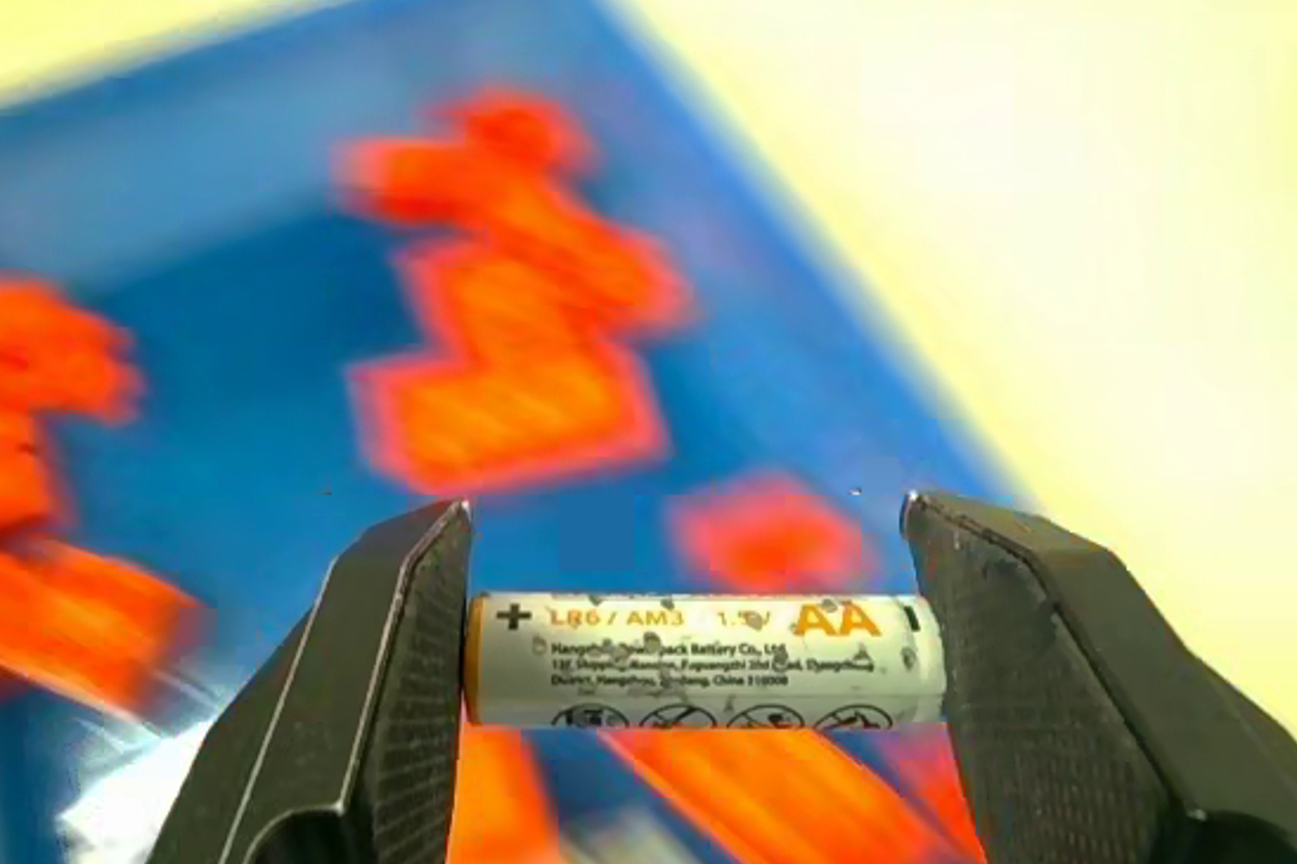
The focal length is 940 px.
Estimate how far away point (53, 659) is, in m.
0.207
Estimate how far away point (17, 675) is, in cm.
20.5
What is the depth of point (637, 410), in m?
0.225
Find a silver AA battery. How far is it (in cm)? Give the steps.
Pixel: (701, 656)
Edge pixels: (467, 659), (943, 663)
Size in pixels = sqrt((943 - 467)**2 + (663 - 659)**2) = 476 px
Actual size ~ 4.6 cm
Distance from the camera = focal length * actual size / size in pixels = 940 * 4.6 / 476 = 9.1 cm
